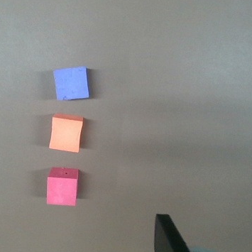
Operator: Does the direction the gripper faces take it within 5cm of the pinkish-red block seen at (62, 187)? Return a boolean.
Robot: false
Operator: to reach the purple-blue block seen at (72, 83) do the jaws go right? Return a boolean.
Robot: false
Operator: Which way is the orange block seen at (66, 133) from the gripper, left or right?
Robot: left
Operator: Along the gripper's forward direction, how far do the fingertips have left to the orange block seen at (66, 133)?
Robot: about 15.0in
